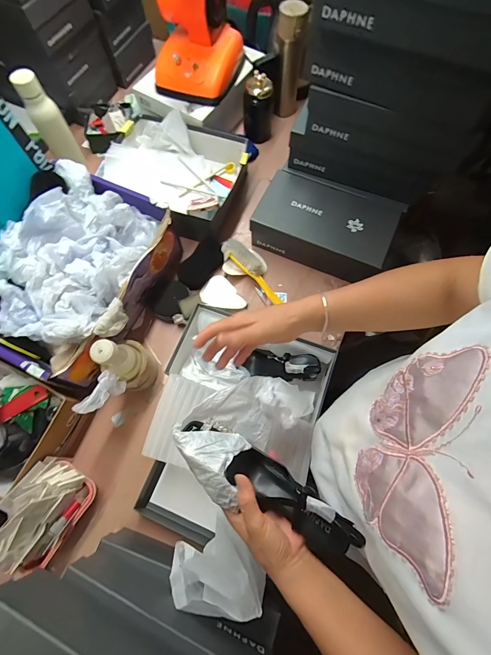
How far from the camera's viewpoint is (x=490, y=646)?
0.183m

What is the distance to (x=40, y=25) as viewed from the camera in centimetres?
69.4

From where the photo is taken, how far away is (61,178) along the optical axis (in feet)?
2.187

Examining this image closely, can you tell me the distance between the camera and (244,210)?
2.823ft

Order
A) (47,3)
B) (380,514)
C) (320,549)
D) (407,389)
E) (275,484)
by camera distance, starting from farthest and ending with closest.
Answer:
1. (47,3)
2. (275,484)
3. (320,549)
4. (407,389)
5. (380,514)

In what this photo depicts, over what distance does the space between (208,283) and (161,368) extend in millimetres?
223

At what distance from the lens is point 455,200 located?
110.9 cm

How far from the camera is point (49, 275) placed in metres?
0.591

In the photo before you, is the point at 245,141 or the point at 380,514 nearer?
the point at 380,514

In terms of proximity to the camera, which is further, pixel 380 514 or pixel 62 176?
pixel 62 176

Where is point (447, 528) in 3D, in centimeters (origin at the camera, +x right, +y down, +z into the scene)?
(14.0, 13.9, 22.3)

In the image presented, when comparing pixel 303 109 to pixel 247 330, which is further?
pixel 303 109

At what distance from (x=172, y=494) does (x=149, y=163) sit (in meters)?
0.762

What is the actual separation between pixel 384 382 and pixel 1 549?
0.620m

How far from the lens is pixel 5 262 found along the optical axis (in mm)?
595

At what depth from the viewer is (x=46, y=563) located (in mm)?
558

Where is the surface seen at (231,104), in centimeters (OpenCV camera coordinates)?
(-3.5, -56.8, 82.2)

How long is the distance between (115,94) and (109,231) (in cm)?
63.0

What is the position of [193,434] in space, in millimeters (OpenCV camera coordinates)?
(-65, 134, 402)

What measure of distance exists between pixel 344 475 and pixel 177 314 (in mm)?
467

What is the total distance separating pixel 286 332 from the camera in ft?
1.339

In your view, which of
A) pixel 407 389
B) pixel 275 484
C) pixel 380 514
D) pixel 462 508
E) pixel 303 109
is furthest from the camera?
pixel 303 109

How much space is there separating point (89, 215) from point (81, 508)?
0.547 m
